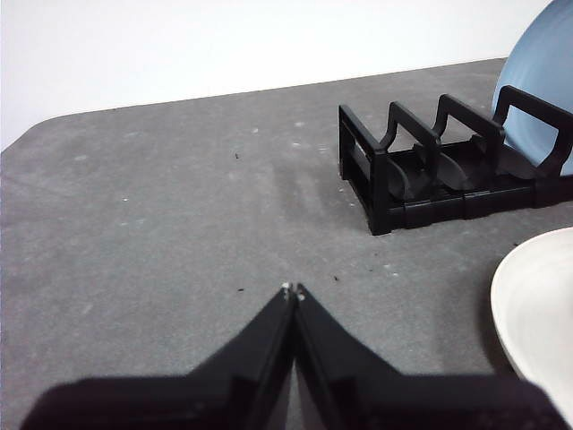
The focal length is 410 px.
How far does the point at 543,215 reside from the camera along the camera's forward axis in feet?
1.156

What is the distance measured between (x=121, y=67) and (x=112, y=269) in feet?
1.595

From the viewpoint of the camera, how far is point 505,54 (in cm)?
77.8

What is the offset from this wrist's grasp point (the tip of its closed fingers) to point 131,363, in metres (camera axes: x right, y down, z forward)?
(-0.103, 0.067, 0.126)

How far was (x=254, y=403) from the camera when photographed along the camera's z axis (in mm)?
71

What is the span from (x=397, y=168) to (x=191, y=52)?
1.567ft

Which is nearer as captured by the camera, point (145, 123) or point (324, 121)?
point (324, 121)

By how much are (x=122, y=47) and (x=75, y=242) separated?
1.444ft

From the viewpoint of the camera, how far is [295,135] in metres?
0.547

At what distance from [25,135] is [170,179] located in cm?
34.2

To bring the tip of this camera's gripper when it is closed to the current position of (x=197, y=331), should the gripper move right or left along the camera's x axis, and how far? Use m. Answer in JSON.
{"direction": "left", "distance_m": 0.065}

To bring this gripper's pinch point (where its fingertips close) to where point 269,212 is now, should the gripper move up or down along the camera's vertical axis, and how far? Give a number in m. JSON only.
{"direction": "up", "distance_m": 0.030}

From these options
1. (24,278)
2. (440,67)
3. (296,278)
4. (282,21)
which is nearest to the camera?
(296,278)

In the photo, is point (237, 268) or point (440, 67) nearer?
point (237, 268)

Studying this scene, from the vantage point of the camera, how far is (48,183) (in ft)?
1.592

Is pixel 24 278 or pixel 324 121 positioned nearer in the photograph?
pixel 24 278

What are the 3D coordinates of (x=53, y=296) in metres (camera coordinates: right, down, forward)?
(-0.186, 0.063, 0.317)

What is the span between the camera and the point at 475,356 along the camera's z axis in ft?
0.794

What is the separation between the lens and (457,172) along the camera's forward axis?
37.6 cm

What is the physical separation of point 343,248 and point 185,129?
0.367m

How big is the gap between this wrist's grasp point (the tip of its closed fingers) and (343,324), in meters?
0.149

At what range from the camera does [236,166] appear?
0.484 metres

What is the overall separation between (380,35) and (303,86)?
0.165 m

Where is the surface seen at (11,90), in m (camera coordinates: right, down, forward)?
(-0.477, -0.211, 0.689)

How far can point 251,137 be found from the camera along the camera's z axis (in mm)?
557

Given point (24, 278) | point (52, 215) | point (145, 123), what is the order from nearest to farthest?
point (24, 278) → point (52, 215) → point (145, 123)

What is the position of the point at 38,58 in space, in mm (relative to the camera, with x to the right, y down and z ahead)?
(-419, -259, 672)
